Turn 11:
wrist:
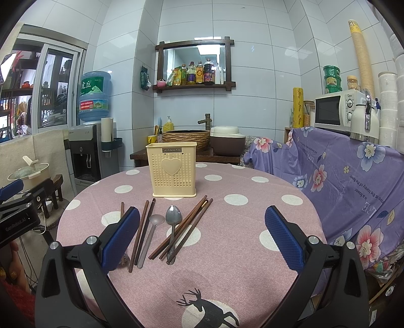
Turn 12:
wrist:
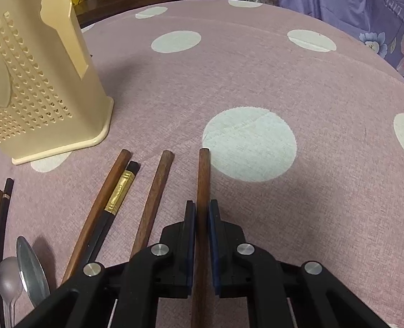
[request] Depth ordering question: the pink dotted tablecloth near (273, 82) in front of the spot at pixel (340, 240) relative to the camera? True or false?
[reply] False
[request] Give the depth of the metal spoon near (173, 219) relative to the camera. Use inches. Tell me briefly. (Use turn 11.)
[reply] About 12.7 inches.
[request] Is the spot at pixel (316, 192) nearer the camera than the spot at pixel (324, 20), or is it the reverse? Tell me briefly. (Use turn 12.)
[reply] The closer one is the spot at pixel (316, 192).
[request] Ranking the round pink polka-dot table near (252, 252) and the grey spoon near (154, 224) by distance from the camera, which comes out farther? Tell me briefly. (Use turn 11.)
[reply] I'd go with the grey spoon.
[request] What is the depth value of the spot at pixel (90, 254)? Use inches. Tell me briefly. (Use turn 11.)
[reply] Around 1.9 inches.
